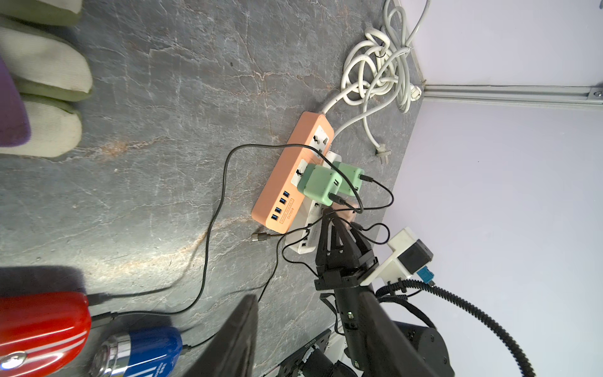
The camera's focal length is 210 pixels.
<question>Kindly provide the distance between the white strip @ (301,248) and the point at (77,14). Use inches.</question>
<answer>Around 12.1 inches</answer>
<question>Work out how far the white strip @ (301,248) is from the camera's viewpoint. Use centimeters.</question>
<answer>Around 33.1 centimeters</answer>
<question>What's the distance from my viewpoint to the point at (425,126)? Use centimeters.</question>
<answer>Around 71.6 centimeters</answer>
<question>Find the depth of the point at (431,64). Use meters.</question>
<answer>Around 0.602 meters</answer>
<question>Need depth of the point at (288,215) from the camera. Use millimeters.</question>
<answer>Around 290 millimeters</answer>
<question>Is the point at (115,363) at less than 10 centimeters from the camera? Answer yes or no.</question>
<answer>No</answer>
